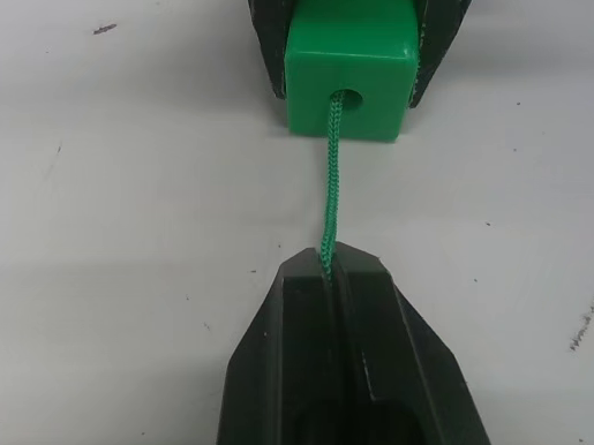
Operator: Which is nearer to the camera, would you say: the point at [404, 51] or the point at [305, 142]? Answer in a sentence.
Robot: In the depth comparison of the point at [404, 51] and the point at [305, 142], the closer one is the point at [404, 51].
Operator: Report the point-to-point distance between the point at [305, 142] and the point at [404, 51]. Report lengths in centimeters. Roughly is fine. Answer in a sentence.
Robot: Taking depth into account, the point at [305, 142] and the point at [404, 51] are 3 centimetres apart.
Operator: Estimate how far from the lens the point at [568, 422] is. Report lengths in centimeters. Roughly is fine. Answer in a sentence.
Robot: The image puts the point at [568, 422] at a depth of 8 centimetres.
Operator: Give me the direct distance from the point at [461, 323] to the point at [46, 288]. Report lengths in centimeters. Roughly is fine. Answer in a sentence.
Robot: The distance from the point at [461, 323] to the point at [46, 288] is 9 centimetres.
